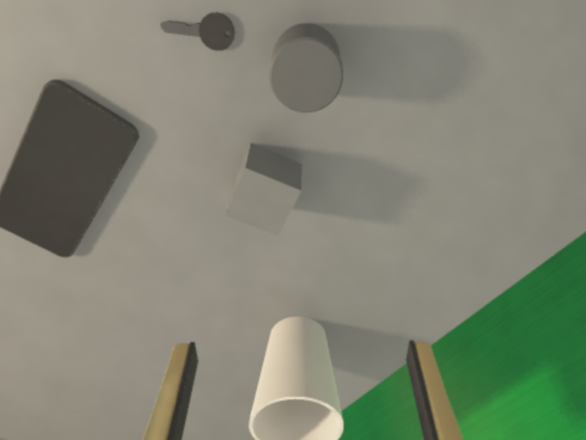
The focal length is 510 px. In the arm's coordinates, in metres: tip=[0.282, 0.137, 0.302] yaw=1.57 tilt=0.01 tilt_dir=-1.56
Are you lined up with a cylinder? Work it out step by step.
Cylinder: at (306, 68)
Spot straight below the gripper: (305, 90)
Error right in the picture ≈ 0.001 m
Error up in the picture ≈ 0.013 m
Picture right, in the arm's axes = (cos(yaw), sin(yaw)) = (cos(1.57), sin(1.57)) = (0.001, 1.000)
Picture up, in the arm's axes = (-sin(yaw), cos(yaw)) = (-1.000, 0.001)
Move = error right × picture right + error up × picture up = 0.001 × (0.001, 1.000) + 0.013 × (-1.000, 0.001) = (-0.013, 0.001) m
New position = tip + move = (0.282, 0.137) + (-0.013, 0.001) = (0.269, 0.138) m
Length of the move = √((-0.013)² + 0.001²) = 0.013 m
Lined up (within 0.02 m)? 0.013 < 0.02, so yes
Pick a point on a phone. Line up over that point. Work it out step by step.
Phone: at (62, 169)
Spot straight below the gripper: (305, 90)
Error right in the picture ≈ -0.193 m
Error up in the picture ≈ -0.073 m
Picture right, in the arm's axes = (cos(yaw), sin(yaw)) = (cos(1.57), sin(1.57)) = (0.001, 1.000)
Picture up, in the arm's axes = (-sin(yaw), cos(yaw)) = (-1.000, 0.001)
Move = error right × picture right + error up × picture up = -0.193 × (0.001, 1.000) + (-0.073) × (-1.000, 0.001) = (0.073, -0.193) m
New position = tip + move = (0.282, 0.137) + (0.073, -0.193) = (0.355, -0.056) m
Length of the move = √(0.073² + (-0.193)²) = 0.206 m
Lined up already (within 0.02 m)? 0.206 ≥ 0.02, so no
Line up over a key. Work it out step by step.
Key: at (206, 30)
Spot straight below the gripper: (305, 90)
Error right in the picture ≈ -0.067 m
Error up in the picture ≈ 0.028 m
Picture right, in the arm's axes = (cos(yaw), sin(yaw)) = (cos(1.57), sin(1.57)) = (0.001, 1.000)
Picture up, in the arm's axes = (-sin(yaw), cos(yaw)) = (-1.000, 0.001)
Move = error right × picture right + error up × picture up = -0.067 × (0.001, 1.000) + 0.028 × (-1.000, 0.001) = (-0.028, -0.067) m
New position = tip + move = (0.282, 0.137) + (-0.028, -0.067) = (0.254, 0.070) m
Length of the move = √((-0.028)² + (-0.067)²) = 0.073 m
Lined up already (within 0.02 m)? 0.073 ≥ 0.02, so no
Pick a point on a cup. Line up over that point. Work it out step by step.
Cup: at (297, 378)
Spot straight below the gripper: (305, 90)
Error right in the picture ≈ -0.008 m
Error up in the picture ≈ -0.230 m
Picture right, in the arm's axes = (cos(yaw), sin(yaw)) = (cos(1.57), sin(1.57)) = (0.001, 1.000)
Picture up, in the arm's axes = (-sin(yaw), cos(yaw)) = (-1.000, 0.001)
Move = error right × picture right + error up × picture up = -0.008 × (0.001, 1.000) + (-0.230) × (-1.000, 0.001) = (0.230, -0.008) m
New position = tip + move = (0.282, 0.137) + (0.230, -0.008) = (0.512, 0.129) m
Length of the move = √(0.230² + (-0.008)²) = 0.230 m
Lined up already (within 0.02 m)? 0.230 ≥ 0.02, so no
